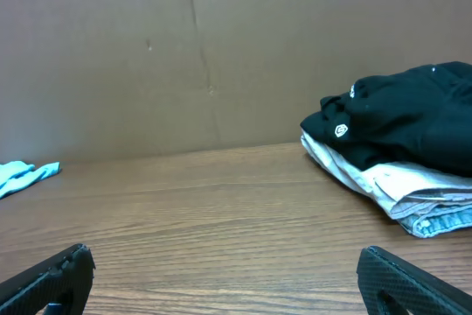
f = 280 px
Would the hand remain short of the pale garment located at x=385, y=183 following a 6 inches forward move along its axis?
Yes.

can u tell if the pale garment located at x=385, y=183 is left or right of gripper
right

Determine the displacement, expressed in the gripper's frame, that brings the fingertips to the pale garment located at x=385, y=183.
Right 7.4 inches / down 3.8 inches / forward 8.6 inches.

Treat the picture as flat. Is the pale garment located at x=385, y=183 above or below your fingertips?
Above.

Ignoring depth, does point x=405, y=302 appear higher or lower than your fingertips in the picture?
Lower.

